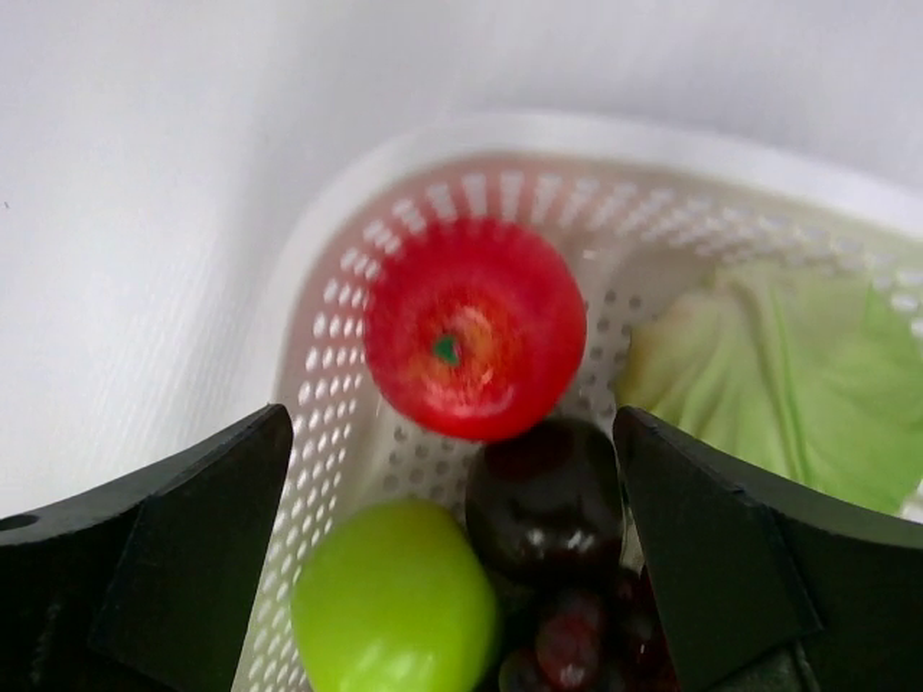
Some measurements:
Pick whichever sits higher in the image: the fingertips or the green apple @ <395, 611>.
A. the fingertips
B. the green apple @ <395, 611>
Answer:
A. the fingertips
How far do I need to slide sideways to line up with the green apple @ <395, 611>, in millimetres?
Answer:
left 20 mm
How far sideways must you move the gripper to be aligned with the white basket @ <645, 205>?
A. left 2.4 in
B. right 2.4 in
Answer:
B. right 2.4 in
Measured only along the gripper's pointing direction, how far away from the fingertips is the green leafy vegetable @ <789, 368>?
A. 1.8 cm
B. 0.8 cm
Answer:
A. 1.8 cm
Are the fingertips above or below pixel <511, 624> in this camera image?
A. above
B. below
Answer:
A. above
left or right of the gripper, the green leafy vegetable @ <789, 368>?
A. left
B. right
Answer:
B. right
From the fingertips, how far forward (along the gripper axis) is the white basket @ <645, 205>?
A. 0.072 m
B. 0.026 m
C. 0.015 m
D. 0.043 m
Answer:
A. 0.072 m
